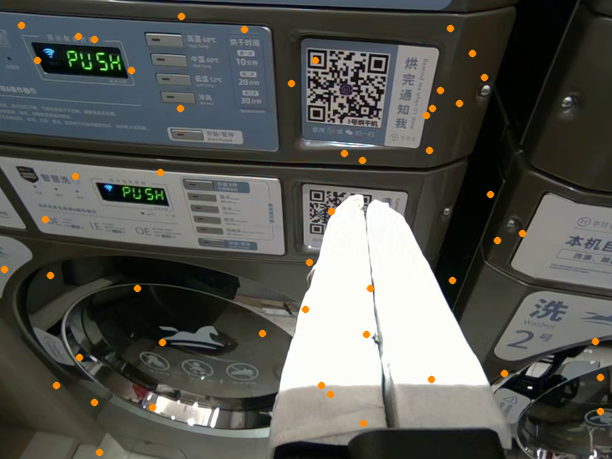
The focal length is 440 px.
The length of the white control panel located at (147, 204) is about 285mm.
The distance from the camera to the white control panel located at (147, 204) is 447mm.
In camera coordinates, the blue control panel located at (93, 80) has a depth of 348mm.
